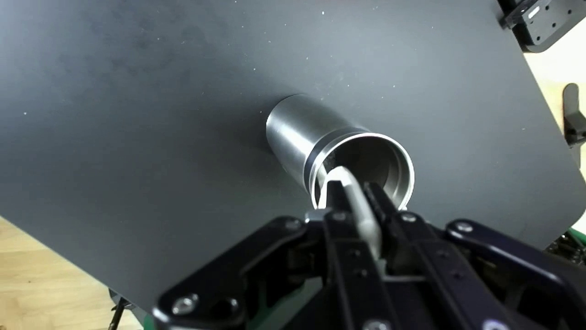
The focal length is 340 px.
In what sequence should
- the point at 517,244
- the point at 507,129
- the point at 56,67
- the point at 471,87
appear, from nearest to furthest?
the point at 517,244 → the point at 56,67 → the point at 471,87 → the point at 507,129

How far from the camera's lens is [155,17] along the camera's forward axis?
1.314 ft

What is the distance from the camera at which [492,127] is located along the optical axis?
0.544 meters

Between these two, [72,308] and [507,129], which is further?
[72,308]

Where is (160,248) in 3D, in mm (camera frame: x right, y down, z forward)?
(-197, 121, 494)

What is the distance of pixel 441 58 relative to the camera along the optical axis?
0.489 m

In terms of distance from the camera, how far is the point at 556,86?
1.454m

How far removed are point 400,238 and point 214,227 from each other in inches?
16.49

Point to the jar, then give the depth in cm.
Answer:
[295, 131], 33.6 cm

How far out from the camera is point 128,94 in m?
0.421

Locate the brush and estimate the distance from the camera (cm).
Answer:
(365, 215), 14.0 cm

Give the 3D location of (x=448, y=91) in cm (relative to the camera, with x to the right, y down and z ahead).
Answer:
(23.3, -11.3, 50.9)

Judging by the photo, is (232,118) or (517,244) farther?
(232,118)

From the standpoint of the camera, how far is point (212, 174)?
18.67 inches

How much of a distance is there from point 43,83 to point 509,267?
1.597 ft

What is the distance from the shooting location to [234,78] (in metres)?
0.440

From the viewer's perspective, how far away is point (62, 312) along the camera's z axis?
1.310 metres

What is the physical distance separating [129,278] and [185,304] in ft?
1.601

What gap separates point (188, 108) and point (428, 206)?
0.413 meters
